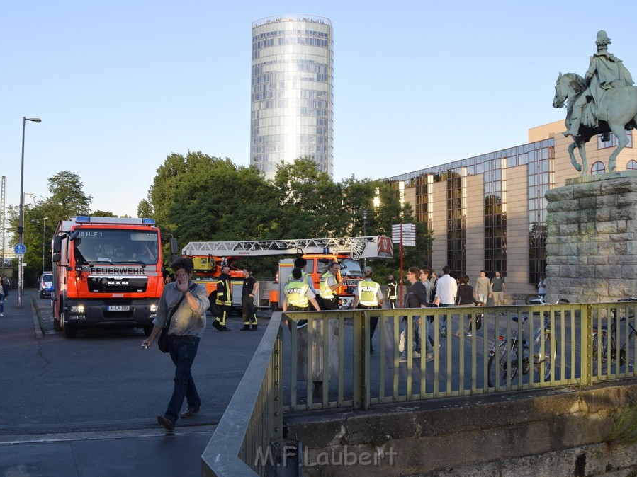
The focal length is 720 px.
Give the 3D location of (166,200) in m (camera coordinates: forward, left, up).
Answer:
(72.15, 15.20, 3.80)

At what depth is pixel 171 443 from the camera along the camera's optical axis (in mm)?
6415

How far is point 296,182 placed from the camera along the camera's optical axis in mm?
49891

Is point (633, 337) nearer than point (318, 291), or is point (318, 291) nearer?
point (633, 337)

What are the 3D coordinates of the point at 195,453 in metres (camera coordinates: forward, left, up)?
(6.09, 1.04, -1.82)

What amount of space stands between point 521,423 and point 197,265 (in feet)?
88.9

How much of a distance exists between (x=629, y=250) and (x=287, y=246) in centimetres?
1867

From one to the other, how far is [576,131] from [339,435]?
14.5 m

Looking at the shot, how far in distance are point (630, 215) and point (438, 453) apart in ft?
38.9

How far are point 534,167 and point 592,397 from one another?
56.2 m

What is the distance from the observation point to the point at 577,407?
7218 mm

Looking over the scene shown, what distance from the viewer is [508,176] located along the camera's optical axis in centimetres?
6403

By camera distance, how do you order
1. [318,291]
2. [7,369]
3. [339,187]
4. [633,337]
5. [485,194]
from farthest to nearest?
[485,194], [339,187], [318,291], [7,369], [633,337]

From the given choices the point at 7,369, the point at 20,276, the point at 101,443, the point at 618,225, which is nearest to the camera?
the point at 101,443

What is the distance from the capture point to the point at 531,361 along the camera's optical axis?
7.22 meters

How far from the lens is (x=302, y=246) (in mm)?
32758

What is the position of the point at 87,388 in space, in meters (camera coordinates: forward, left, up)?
(9.69, 3.11, -2.02)

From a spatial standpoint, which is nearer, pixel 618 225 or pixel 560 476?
pixel 560 476

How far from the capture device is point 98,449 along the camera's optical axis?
242 inches

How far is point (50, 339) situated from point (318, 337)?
12.6 meters

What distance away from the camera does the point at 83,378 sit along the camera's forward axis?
10.5 meters

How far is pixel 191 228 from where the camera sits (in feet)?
164

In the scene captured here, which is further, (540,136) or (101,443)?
(540,136)
